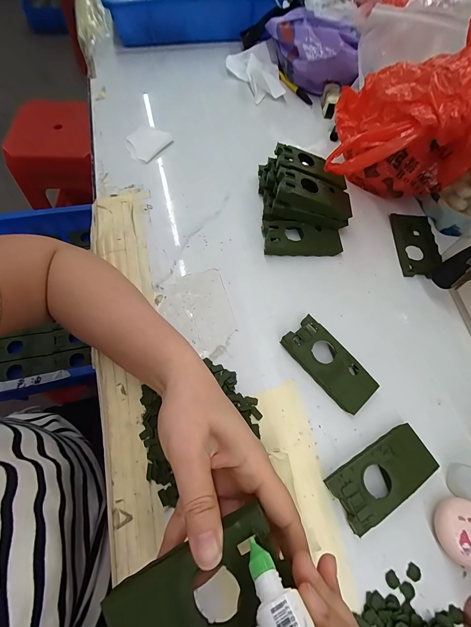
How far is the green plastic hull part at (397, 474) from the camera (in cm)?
25.4
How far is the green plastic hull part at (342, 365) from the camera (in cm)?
29.6
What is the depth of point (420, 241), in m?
0.369
